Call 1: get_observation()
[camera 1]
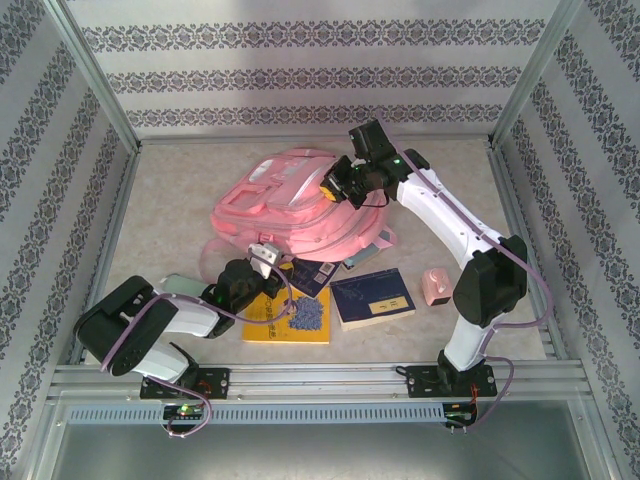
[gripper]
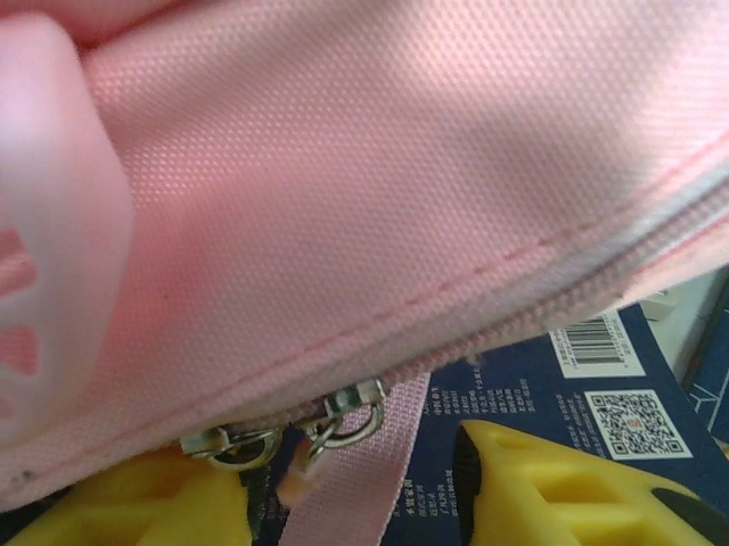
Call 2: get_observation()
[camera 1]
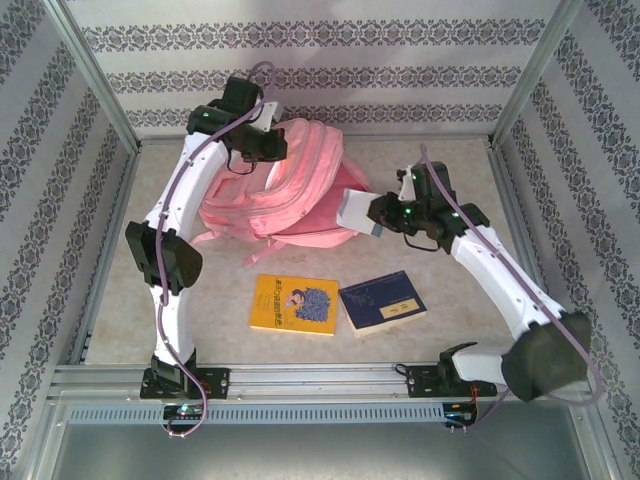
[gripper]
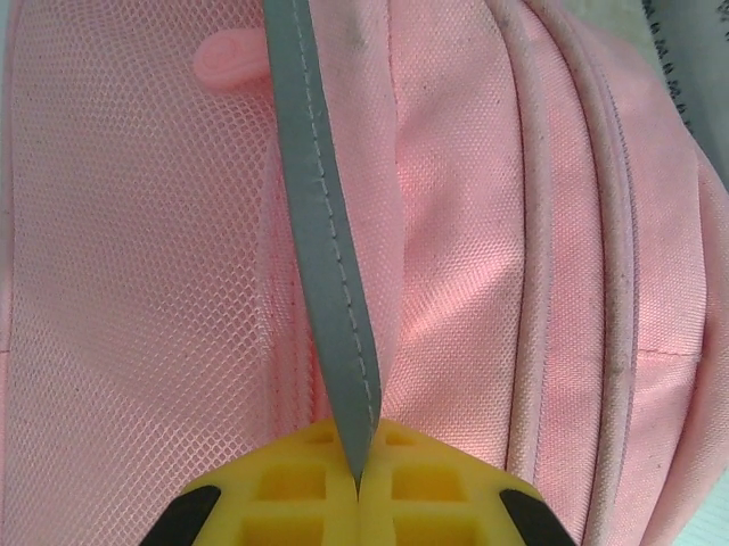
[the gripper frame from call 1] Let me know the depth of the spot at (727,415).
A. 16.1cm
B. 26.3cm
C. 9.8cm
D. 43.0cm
A
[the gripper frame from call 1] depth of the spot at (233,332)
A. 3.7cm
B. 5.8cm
B
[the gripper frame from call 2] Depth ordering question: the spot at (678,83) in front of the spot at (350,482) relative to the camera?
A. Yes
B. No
B
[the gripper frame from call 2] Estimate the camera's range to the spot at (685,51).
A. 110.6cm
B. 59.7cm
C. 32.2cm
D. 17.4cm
B
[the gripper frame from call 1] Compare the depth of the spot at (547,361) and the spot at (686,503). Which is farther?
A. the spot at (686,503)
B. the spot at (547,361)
B
